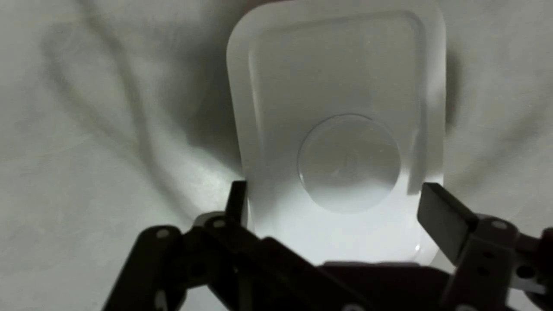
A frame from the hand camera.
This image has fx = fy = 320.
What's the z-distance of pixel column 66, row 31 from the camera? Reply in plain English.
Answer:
Somewhere near 16.5 cm.
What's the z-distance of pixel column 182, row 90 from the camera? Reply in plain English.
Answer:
Somewhere near 17.9 cm.
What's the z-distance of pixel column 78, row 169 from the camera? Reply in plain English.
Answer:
Somewhere near 18.6 cm.
